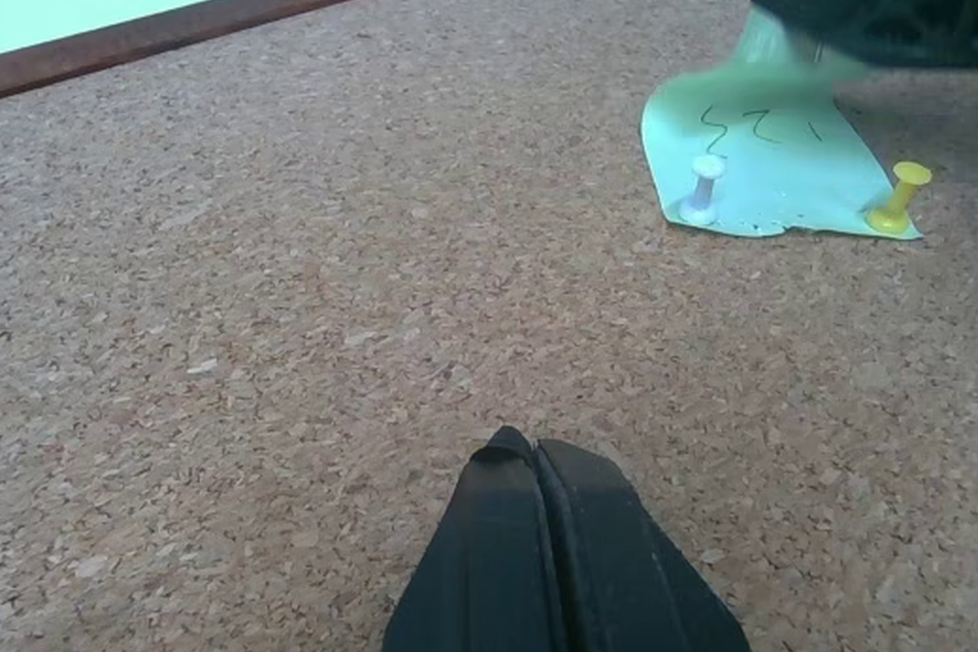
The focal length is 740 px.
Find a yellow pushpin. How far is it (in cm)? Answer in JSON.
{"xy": [888, 217], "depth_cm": 14.4}
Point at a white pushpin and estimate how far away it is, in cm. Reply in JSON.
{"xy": [705, 178], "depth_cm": 13.7}
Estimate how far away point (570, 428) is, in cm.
11.1
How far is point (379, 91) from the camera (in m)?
0.17
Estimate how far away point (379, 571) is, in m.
0.09
